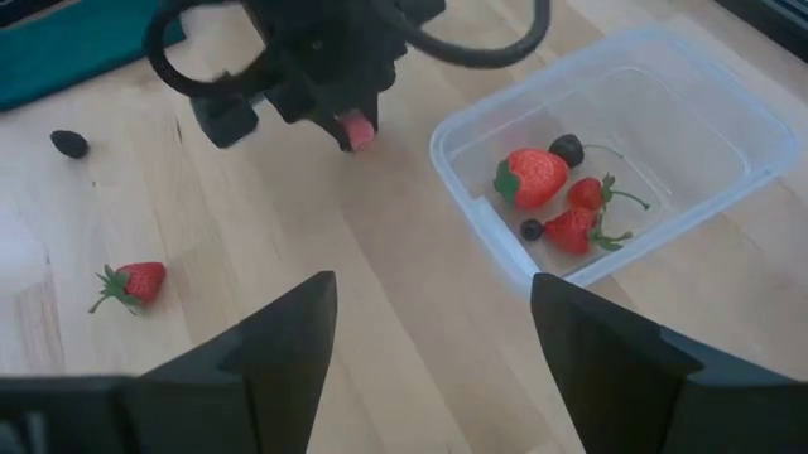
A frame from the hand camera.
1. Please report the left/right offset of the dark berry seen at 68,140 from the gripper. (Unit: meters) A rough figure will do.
left: 0.33
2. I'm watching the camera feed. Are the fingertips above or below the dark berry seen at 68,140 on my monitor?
below
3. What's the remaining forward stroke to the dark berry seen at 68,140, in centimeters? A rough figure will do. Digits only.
29
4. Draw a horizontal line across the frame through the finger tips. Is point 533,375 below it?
yes
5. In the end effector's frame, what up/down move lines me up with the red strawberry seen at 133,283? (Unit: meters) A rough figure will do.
down: 0.09
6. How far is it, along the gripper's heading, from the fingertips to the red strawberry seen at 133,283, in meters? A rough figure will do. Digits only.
0.17
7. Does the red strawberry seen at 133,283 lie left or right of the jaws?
left
